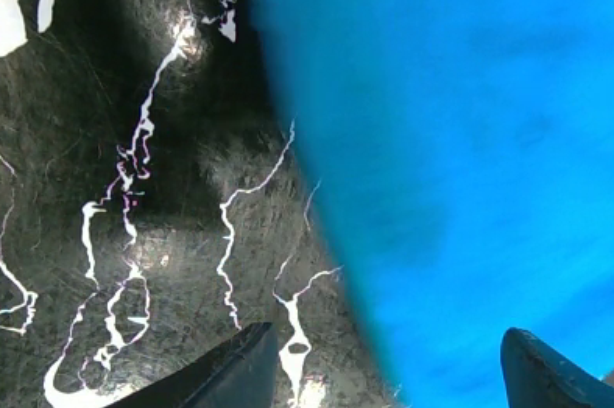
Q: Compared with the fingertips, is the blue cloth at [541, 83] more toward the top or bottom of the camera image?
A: The blue cloth at [541, 83] is nearer the top of the camera image than the fingertips.
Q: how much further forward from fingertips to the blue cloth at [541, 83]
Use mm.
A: Close to 65 millimeters.
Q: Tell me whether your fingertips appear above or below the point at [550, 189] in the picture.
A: The fingertips appear below the point at [550, 189] in the picture.
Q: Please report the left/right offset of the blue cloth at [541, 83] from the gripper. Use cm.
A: From here, 4.2 centimeters right.
